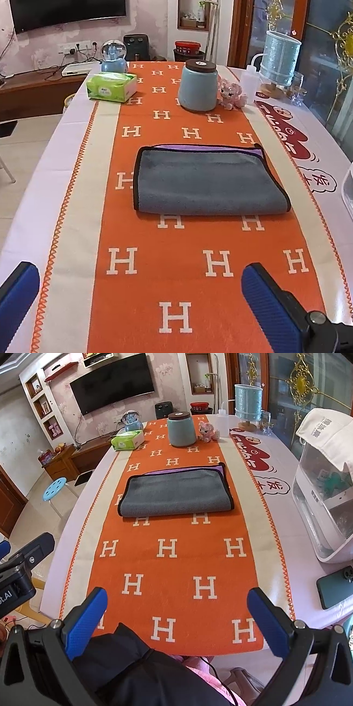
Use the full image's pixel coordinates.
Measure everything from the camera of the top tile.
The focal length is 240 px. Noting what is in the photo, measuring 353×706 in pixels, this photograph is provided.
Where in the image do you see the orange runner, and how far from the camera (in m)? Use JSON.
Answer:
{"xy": [179, 284], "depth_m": 0.329}

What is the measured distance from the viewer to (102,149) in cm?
53.7

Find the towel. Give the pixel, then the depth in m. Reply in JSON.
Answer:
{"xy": [208, 181], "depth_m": 0.469}

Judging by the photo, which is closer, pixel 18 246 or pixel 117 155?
pixel 18 246

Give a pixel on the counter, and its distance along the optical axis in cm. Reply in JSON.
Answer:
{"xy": [61, 150], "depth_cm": 52.5}

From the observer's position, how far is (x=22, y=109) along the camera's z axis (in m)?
1.935

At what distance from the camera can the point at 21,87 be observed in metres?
1.785

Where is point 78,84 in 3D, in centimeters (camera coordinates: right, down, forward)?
(-81.8, -81.9, 186.9)

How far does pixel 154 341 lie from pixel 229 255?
17.9 centimetres

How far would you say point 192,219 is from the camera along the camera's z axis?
16.44 inches

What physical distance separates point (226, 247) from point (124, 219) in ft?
0.590

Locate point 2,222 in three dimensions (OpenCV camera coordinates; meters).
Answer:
(-1.061, 0.268, 1.184)

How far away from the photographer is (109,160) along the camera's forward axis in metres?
0.511

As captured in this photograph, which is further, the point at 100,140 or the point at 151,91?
the point at 151,91

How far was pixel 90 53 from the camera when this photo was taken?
2.030 m

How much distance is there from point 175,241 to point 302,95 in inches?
31.13

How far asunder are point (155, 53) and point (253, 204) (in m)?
2.118

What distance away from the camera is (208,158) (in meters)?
0.528

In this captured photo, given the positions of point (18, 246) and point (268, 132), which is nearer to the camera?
point (18, 246)

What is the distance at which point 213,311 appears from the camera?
30.2 centimetres
